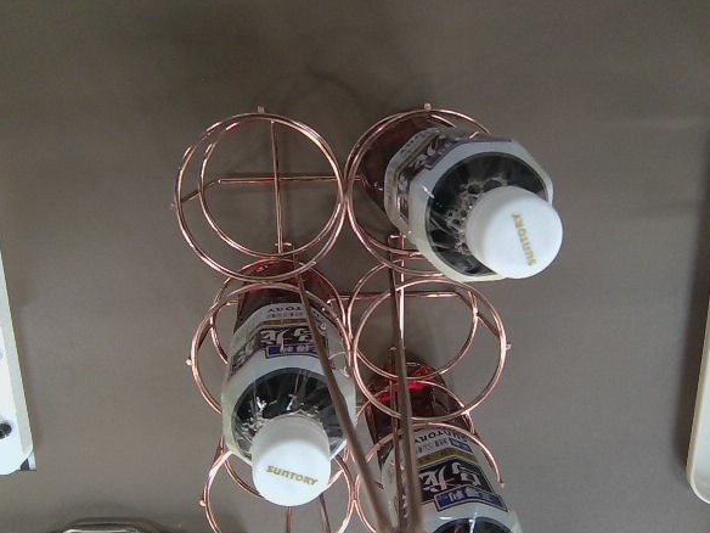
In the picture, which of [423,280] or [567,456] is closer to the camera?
[423,280]

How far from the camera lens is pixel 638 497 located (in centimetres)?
46.6

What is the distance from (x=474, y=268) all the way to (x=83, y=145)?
0.986 feet

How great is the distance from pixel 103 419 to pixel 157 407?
44 mm

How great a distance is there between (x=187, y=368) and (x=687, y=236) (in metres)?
0.387

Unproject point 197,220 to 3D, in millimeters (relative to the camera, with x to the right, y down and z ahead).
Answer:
(-113, -33, 407)

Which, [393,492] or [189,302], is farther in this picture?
[189,302]

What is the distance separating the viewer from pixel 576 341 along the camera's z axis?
1.422ft

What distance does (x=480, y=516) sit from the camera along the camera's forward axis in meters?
0.264

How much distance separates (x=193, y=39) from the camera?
1.242 ft

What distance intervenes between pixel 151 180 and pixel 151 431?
19.6 centimetres

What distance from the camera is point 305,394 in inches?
9.30

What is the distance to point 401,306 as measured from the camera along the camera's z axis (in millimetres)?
422

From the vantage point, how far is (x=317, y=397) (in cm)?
23.8

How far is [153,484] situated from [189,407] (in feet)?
0.249

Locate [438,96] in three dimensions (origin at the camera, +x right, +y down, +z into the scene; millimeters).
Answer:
(57, -116, 389)

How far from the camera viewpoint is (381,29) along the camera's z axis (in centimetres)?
37.9

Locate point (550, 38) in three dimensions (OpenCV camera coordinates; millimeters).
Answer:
(132, -154, 382)

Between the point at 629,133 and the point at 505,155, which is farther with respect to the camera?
the point at 629,133

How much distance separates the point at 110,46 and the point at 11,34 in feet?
0.213

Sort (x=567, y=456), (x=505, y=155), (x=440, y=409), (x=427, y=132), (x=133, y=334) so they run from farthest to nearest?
(x=567, y=456) > (x=133, y=334) > (x=440, y=409) > (x=427, y=132) > (x=505, y=155)

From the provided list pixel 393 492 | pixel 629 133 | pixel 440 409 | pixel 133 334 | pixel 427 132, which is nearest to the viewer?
pixel 427 132

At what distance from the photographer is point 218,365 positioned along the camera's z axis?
43.2 centimetres
